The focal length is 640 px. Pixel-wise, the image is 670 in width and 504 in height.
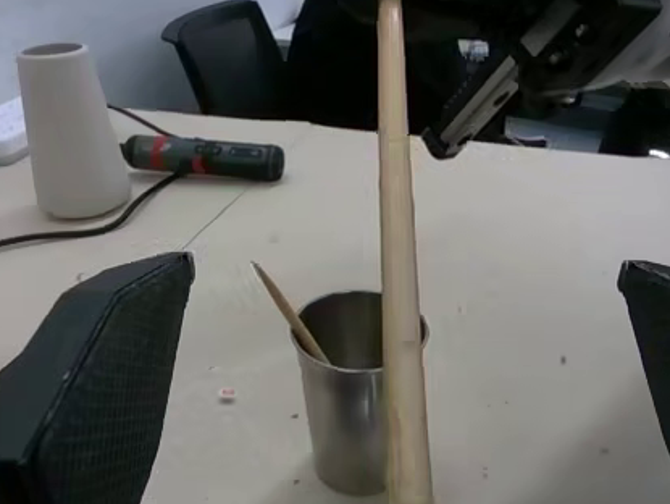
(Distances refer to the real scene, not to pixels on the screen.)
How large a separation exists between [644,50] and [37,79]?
1.558 ft

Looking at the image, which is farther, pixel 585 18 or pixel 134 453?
pixel 585 18

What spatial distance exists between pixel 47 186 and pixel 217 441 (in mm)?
336

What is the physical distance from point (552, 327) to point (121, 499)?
1.215ft

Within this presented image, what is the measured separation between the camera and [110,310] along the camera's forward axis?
7.4cm

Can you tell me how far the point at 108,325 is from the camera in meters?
0.073

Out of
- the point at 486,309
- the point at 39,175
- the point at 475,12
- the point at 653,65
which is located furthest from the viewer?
the point at 39,175

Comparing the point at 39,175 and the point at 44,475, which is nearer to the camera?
the point at 44,475

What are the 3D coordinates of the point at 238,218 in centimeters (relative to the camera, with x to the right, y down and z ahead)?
(-8.5, -2.9, 56.2)

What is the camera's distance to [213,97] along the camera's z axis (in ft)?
3.358

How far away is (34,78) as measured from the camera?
52.0 cm

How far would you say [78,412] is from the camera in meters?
0.065

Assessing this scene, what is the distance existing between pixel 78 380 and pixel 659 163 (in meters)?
0.728

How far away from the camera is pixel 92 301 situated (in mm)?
77

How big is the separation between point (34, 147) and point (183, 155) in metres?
0.140

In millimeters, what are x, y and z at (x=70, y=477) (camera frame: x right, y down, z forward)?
(-26, 22, 64)

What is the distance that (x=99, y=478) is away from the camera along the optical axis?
69 millimetres

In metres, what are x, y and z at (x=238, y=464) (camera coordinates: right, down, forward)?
(-0.048, 0.106, 0.317)

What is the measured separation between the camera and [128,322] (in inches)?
3.07

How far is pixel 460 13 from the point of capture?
17.4 cm

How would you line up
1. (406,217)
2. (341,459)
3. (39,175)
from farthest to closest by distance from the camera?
(39,175)
(341,459)
(406,217)

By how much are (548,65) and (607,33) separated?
0.064ft
